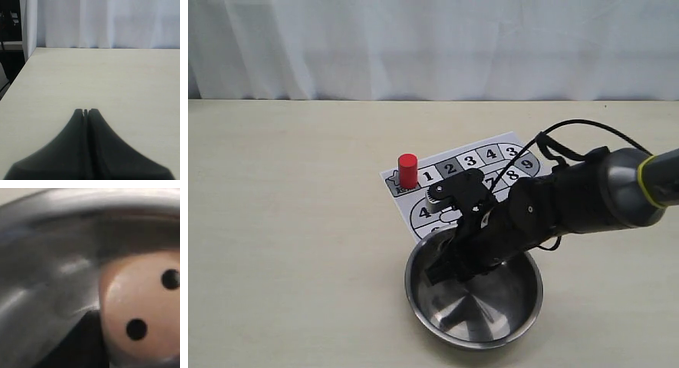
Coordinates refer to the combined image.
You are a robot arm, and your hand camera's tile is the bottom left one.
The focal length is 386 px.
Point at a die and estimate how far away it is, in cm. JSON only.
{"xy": [156, 307], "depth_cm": 10.6}
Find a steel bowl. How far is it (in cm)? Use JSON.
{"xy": [152, 193], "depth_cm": 10.3}
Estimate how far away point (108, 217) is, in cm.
10.9
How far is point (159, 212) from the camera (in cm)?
10.5
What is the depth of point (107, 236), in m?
0.120
